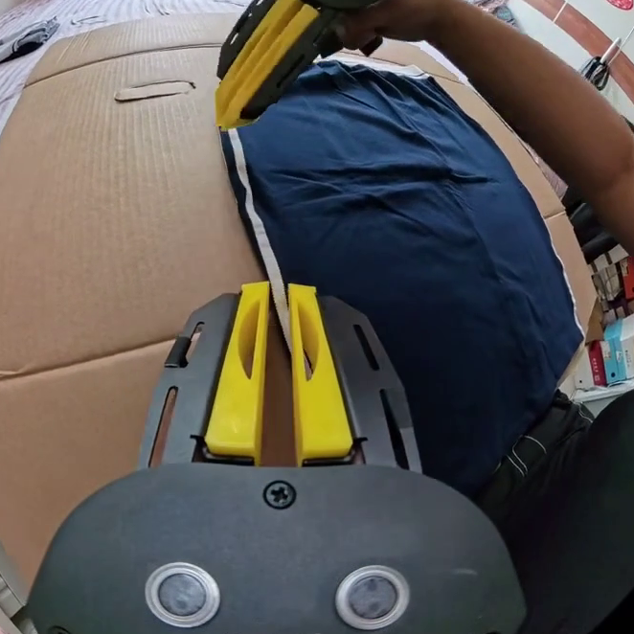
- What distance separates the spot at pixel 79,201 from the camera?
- I'd estimate 181 millimetres.
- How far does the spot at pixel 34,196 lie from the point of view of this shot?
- Its depth is about 161 millimetres.
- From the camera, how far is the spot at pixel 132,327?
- Close to 179 millimetres.
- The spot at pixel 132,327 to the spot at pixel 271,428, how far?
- Straight line: 134 millimetres.
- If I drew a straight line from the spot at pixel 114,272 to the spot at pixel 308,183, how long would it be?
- roughly 211 millimetres
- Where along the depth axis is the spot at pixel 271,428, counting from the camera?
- Its depth is about 196 millimetres.
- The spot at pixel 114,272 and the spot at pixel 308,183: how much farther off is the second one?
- Looks like 82 millimetres.
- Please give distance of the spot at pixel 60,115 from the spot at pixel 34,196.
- Around 162 millimetres, point to point.
